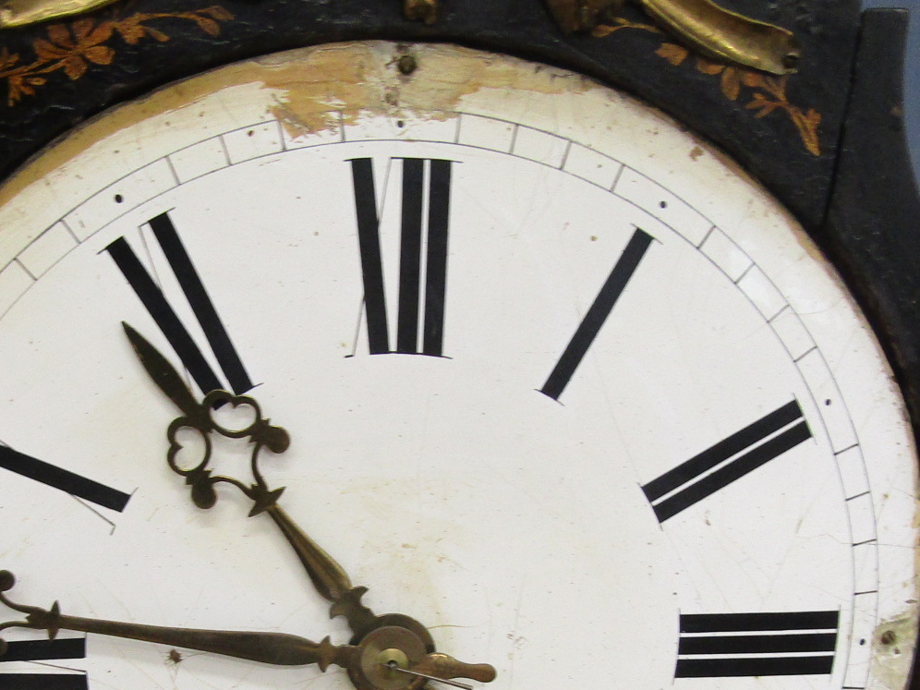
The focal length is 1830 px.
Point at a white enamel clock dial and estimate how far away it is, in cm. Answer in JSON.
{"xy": [457, 483], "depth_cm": 39.3}
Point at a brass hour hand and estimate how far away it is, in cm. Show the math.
Location: (255, 492)
Edge pixels: (123, 326), (369, 629)
Size in pixels = sqrt((369 - 123)**2 + (629 - 326)**2) = 390 px
Actual size ~ 8.2 cm
Depth = focal length * actual size / size in pixels = 1830 * 8.2 / 390 = 38.5 cm
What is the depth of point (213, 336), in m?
0.379
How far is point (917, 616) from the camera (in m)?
0.401
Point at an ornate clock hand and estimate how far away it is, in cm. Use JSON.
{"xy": [280, 649], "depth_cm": 39.2}
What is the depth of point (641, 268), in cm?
38.3
